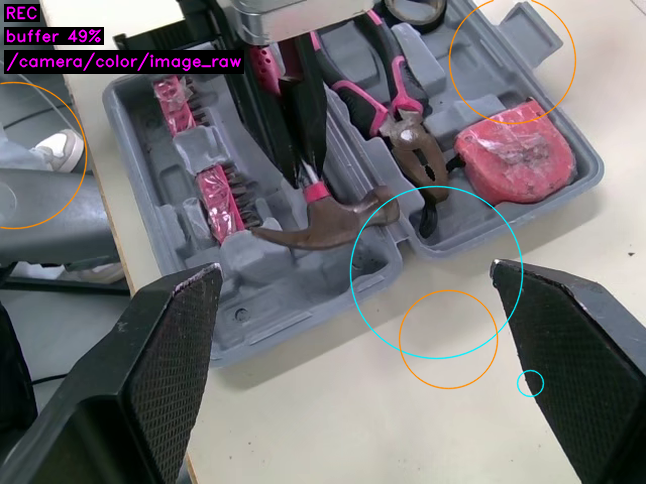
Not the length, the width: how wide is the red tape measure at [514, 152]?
approx. 2.3 inches
